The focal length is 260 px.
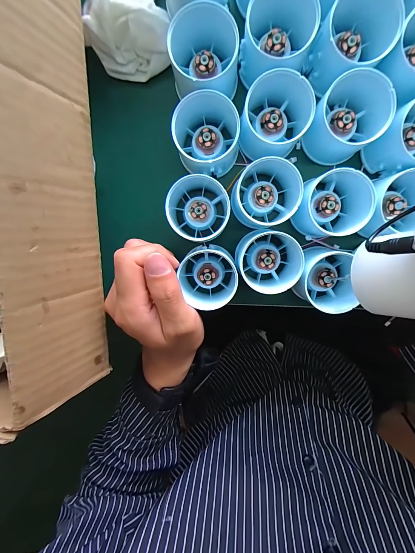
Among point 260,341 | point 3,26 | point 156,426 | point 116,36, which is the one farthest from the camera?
point 260,341

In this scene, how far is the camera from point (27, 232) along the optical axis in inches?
6.24

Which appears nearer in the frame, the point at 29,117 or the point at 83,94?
the point at 29,117

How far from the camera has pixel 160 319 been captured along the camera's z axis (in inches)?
8.02

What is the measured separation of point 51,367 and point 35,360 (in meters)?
0.016

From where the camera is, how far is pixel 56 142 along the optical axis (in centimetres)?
17.3

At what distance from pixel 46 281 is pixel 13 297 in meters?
0.022

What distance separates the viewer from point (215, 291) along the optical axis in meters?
0.268

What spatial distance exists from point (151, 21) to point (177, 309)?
8.80 inches

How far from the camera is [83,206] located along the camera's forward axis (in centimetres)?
19.7

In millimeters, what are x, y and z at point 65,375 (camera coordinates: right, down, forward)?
(-106, 74, 194)

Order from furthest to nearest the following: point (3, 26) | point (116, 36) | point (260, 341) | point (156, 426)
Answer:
point (260, 341) → point (156, 426) → point (116, 36) → point (3, 26)

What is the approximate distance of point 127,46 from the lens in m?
0.221

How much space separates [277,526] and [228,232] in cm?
37.9

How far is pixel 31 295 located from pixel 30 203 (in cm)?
5.7

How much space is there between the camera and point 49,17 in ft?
0.537

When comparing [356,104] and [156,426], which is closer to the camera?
[356,104]

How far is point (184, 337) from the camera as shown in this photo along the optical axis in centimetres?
20.8

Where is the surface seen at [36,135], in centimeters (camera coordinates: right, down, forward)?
(-10.5, -8.6, 16.0)

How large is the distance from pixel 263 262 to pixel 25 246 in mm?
175

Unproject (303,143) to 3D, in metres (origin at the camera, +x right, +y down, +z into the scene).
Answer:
(0.088, -0.122, 0.240)

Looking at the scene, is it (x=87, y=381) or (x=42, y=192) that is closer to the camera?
(x=42, y=192)

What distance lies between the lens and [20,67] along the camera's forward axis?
0.495ft
